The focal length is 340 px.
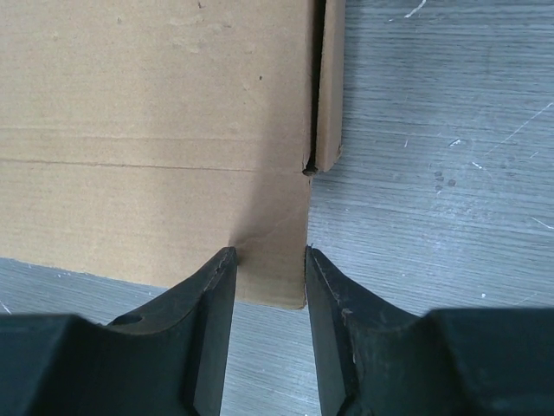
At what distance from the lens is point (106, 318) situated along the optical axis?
308 mm

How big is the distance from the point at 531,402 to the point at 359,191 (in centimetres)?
18.5

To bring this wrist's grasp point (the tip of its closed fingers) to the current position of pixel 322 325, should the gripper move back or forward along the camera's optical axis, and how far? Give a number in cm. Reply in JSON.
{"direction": "back", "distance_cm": 5.7}

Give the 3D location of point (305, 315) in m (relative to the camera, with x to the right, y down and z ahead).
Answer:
(0.024, 0.075, 0.247)

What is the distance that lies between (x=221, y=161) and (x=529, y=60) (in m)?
0.159

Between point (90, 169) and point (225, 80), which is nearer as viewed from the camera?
point (225, 80)

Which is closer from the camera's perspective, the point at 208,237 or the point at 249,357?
the point at 208,237

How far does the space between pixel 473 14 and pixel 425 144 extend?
66 millimetres

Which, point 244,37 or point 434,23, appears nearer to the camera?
point 244,37

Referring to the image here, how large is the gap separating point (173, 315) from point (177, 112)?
9.6 centimetres

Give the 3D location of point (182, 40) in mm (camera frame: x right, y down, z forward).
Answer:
(-37, -71, 139)

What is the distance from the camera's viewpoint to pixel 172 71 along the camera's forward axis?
14.2 cm

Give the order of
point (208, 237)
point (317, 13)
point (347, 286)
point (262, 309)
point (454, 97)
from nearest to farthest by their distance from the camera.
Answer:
point (347, 286) → point (317, 13) → point (208, 237) → point (454, 97) → point (262, 309)

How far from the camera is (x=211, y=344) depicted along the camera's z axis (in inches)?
3.57

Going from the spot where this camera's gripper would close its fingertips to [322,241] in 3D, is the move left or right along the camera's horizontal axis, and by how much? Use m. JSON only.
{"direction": "right", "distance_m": 0.035}

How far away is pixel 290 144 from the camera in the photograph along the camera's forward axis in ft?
0.440

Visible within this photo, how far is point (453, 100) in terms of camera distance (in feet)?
0.590

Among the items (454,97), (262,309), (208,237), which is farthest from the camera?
(262,309)

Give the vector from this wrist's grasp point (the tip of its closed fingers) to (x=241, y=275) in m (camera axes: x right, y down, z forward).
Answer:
(-0.011, 0.010, 0.002)

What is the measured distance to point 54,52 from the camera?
0.158 meters

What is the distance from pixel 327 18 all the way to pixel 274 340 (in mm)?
218

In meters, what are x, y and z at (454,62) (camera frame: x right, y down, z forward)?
(0.094, -0.077, 0.175)

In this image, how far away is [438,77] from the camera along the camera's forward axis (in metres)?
0.179

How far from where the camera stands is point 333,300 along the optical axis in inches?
3.42

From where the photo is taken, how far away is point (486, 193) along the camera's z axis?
0.189 metres

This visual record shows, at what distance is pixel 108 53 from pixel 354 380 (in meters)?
0.160

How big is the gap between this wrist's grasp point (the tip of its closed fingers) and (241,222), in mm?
18
